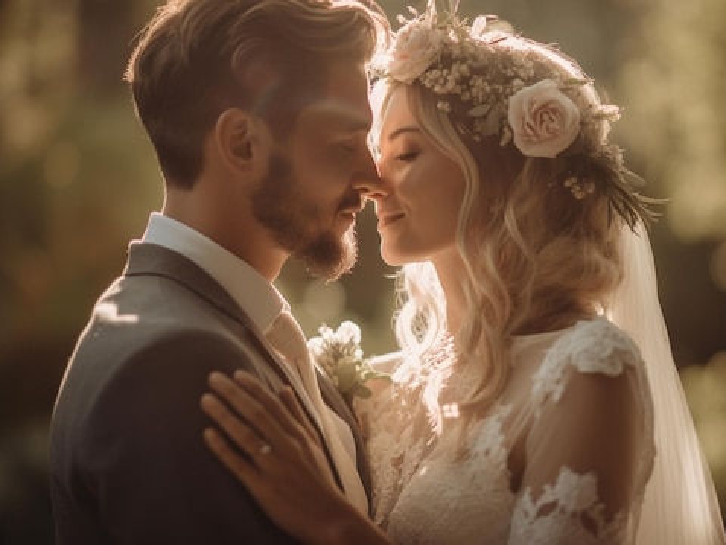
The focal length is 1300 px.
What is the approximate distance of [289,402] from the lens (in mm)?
2819

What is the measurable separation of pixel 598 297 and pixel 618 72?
3.83 metres

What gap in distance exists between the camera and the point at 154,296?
284cm

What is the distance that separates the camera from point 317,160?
3.15m

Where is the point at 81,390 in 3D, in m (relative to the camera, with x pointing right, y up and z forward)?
(-0.60, -0.25, 2.80)

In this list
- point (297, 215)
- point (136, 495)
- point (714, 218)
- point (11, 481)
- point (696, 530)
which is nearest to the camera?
point (136, 495)

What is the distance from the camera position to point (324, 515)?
2.74m

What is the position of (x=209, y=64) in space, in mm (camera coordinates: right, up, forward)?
(-361, 488, 3057)

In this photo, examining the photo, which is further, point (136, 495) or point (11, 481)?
point (11, 481)

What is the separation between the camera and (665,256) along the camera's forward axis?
7036mm

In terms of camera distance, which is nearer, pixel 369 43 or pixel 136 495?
pixel 136 495

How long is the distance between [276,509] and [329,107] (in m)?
1.02

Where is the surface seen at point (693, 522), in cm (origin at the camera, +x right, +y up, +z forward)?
(94, -71, 367)

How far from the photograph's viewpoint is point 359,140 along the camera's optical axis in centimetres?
327

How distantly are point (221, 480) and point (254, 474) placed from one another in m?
0.07

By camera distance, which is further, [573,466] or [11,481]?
[11,481]

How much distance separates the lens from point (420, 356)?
3.79m

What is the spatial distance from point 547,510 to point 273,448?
70 centimetres

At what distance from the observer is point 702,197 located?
264 inches

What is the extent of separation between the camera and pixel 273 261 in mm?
3152

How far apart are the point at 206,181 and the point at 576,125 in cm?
98

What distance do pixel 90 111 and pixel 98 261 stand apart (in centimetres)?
77

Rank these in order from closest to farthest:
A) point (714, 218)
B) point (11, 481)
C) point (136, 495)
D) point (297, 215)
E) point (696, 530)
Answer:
1. point (136, 495)
2. point (297, 215)
3. point (696, 530)
4. point (11, 481)
5. point (714, 218)
